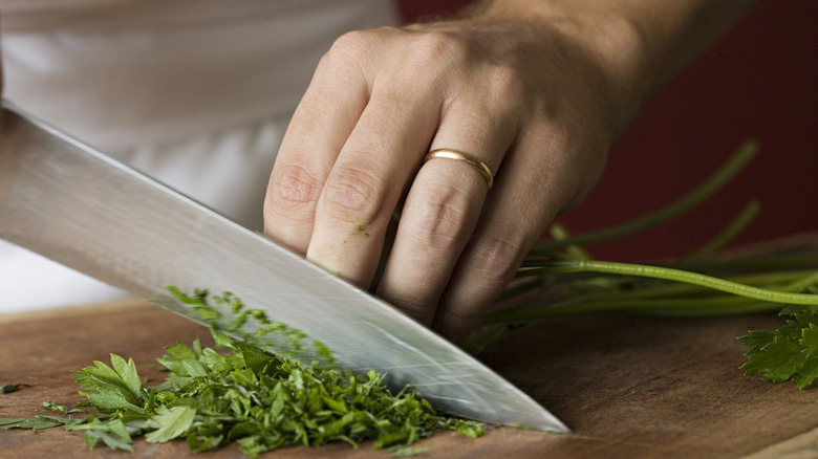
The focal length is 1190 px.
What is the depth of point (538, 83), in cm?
39.1
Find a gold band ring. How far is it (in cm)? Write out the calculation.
Location: (463, 158)
Endpoints: (432, 150), (493, 176)
Size in pixels = sqrt((493 - 432)**2 + (176 - 150)**2) = 66 px
True size ~ 2.0 cm
Depth = focal length * true size / size in pixels = 1190 * 2.0 / 66 = 36.1 cm
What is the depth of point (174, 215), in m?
0.370
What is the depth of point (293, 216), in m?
0.362
